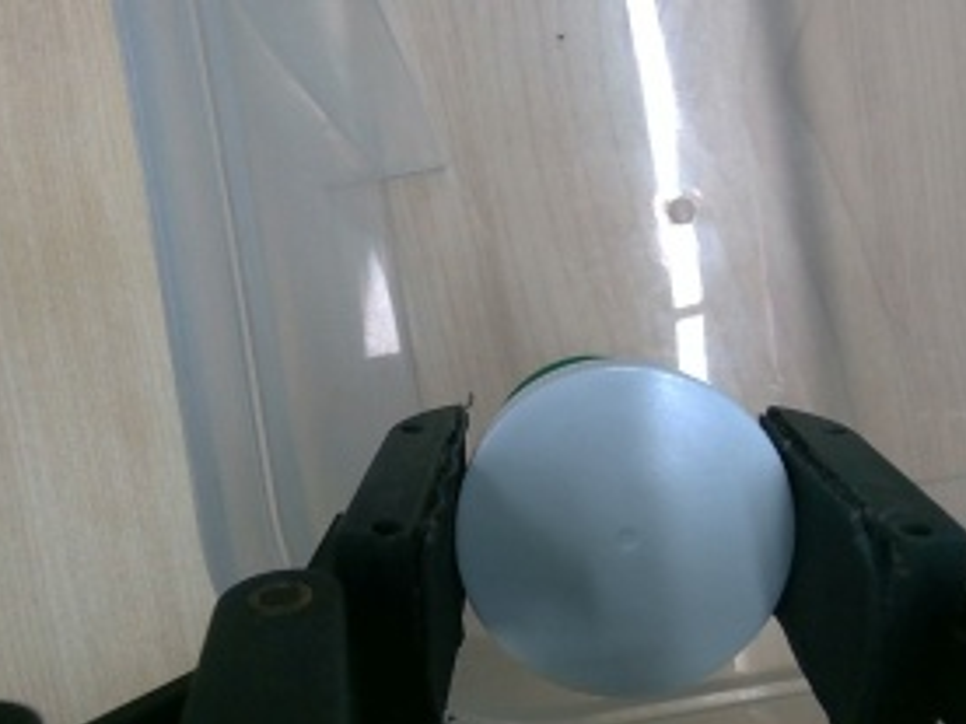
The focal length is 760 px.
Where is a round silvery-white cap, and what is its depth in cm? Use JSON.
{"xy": [624, 512], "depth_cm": 8.7}
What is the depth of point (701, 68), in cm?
17.6
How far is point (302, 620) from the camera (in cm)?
6.6
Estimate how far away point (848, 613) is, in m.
0.076
